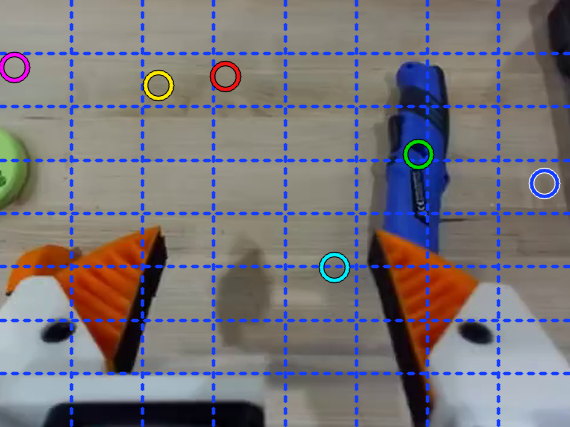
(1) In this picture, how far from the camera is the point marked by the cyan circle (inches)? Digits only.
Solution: 16.1
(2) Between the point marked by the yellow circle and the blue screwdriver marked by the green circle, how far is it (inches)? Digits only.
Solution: 10.3
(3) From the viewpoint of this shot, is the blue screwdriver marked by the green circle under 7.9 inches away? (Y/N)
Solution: N
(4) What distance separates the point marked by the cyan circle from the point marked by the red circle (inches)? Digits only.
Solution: 8.7
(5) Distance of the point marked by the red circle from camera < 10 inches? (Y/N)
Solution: N
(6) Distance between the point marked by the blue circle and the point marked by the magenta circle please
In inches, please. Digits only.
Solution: 21.3
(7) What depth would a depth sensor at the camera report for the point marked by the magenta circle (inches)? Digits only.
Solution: 17.0
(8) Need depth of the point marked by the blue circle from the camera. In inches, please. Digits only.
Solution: 17.0
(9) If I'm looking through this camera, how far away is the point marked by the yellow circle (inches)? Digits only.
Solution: 17.1
